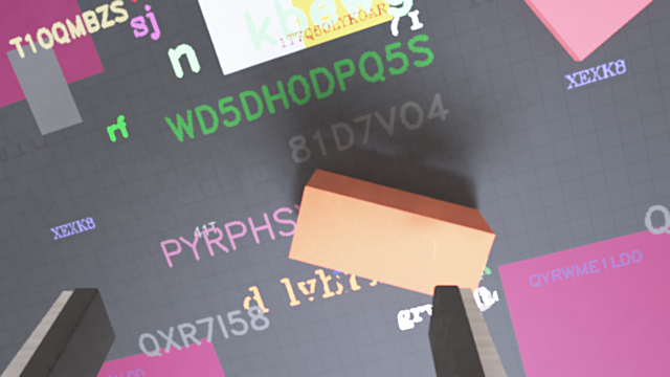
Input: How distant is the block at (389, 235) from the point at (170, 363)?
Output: about 13.8 cm
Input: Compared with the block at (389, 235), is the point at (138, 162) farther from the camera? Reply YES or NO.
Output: YES
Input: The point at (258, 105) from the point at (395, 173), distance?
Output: about 6.6 cm
